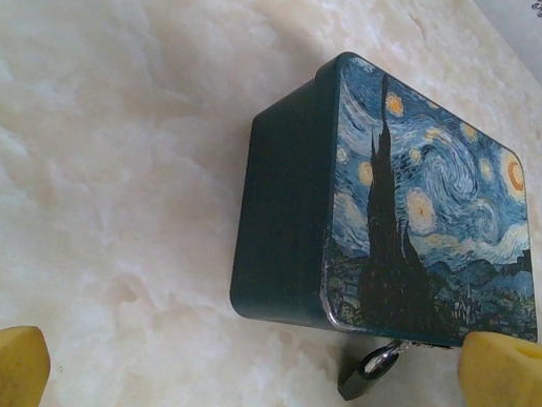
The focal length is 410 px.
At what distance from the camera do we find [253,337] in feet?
0.735

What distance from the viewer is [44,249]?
0.172 metres

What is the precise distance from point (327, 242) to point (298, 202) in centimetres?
2.8

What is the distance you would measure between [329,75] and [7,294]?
0.168m

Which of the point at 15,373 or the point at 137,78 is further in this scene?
the point at 137,78

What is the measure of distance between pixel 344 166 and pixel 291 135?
3.9cm

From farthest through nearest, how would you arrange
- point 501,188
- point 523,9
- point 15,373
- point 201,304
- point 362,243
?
point 523,9 > point 501,188 > point 201,304 > point 362,243 > point 15,373

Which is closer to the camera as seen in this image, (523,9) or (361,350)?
(361,350)

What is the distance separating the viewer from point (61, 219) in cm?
17.8

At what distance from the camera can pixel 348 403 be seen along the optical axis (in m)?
0.254

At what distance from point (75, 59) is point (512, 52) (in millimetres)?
507

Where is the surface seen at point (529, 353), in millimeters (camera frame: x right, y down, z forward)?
(50, 29, 82)

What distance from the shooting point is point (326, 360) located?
25.0 cm

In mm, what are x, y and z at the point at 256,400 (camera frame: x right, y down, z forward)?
(-8, 104, 218)

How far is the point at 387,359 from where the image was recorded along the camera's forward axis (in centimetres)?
23.1

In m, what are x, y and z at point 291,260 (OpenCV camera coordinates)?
(0.009, 0.025, 0.182)

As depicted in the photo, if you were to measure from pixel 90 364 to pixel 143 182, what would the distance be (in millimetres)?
86

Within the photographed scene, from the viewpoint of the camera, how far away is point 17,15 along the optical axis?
0.599ft

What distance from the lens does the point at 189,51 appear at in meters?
0.235

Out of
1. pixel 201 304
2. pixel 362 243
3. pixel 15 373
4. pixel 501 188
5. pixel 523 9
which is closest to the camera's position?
pixel 15 373

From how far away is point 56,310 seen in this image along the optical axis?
0.170 meters

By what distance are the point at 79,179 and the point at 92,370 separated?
8.5cm

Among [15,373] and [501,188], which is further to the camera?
[501,188]
